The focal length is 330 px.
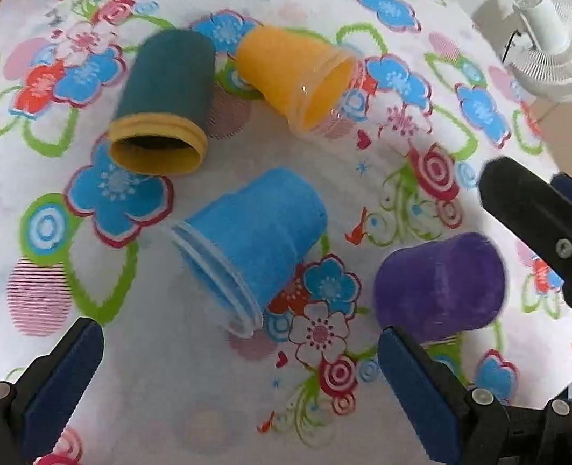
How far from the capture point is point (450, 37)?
34.9 cm

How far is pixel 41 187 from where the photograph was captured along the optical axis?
20.4 cm

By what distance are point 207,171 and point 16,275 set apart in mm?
167

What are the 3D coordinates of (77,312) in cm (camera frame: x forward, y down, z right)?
(18.7, 5.6, -13.9)

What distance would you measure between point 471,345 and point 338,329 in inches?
4.81

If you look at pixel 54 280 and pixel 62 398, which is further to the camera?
pixel 54 280

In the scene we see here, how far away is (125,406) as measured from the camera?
0.18 meters

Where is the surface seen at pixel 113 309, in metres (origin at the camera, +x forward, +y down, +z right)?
(0.192, 0.052, -0.112)

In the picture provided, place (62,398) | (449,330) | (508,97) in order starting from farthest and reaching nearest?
(508,97) > (449,330) > (62,398)

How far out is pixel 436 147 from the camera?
0.28 meters

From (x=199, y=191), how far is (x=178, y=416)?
155mm

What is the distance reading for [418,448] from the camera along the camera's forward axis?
0.20m

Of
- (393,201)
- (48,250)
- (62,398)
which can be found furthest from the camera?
(393,201)

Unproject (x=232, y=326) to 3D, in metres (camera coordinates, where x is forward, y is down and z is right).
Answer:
(0.204, 0.061, -0.033)

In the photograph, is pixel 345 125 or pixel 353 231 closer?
pixel 353 231

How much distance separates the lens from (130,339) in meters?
0.19

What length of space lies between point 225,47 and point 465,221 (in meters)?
0.27

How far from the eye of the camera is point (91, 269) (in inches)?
7.74

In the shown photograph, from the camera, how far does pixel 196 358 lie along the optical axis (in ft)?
0.64

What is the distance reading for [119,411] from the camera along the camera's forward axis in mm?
173

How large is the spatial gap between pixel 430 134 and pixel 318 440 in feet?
0.89

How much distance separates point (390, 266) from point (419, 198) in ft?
0.27

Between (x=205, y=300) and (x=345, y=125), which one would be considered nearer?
(x=205, y=300)
